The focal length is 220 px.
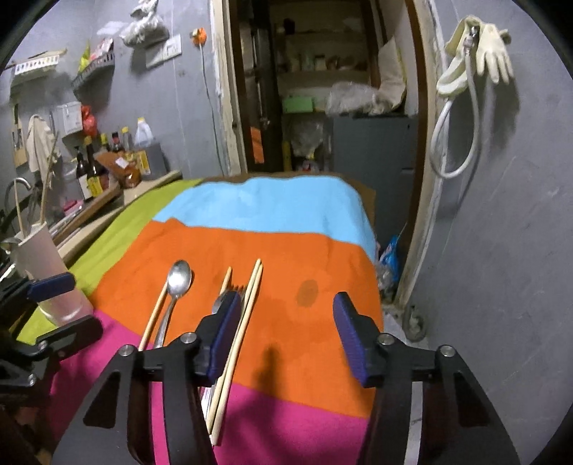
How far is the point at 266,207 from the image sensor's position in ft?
1.130

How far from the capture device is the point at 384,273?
104.8 cm

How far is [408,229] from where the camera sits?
2.855 feet

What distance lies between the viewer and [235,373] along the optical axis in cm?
13.9

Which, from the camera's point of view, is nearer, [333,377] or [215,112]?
[333,377]

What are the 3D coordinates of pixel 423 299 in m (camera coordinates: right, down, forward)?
(0.675, 0.293, 0.886)

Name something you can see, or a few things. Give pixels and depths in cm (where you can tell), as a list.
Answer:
- looped hose [455,143]: 51.5 cm
- fork [241,292]

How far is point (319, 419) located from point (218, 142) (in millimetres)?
784

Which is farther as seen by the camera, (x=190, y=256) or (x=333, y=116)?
(x=333, y=116)

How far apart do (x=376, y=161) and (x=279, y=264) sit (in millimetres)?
957

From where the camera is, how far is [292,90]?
1589 mm

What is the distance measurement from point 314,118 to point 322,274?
179.3 centimetres

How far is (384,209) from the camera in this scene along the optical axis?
110.2cm

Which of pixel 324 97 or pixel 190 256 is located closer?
pixel 190 256

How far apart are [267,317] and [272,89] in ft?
4.943

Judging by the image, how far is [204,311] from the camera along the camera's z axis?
0.641ft

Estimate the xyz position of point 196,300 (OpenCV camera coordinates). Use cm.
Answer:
(-9.1, 6.4, 20.8)

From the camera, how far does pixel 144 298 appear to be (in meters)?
0.211
